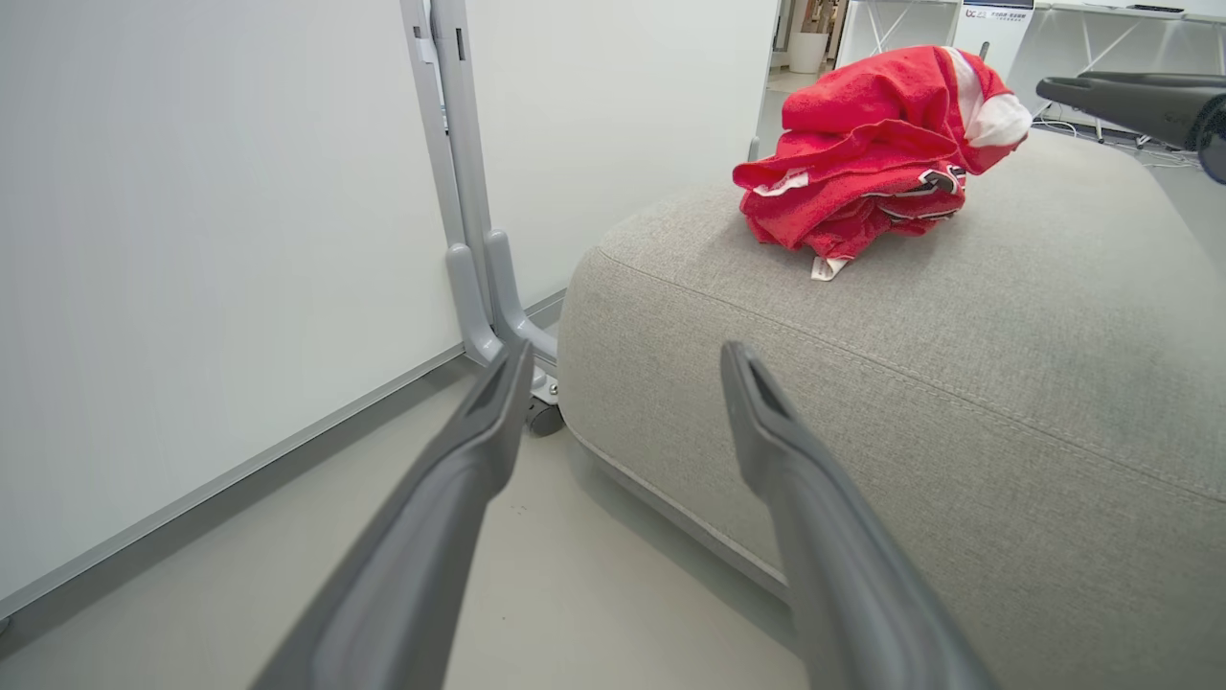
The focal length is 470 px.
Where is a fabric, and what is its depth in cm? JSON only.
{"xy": [908, 121], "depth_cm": 33.9}
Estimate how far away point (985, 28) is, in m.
2.471
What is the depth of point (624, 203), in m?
0.932
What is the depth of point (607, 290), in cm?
42.6
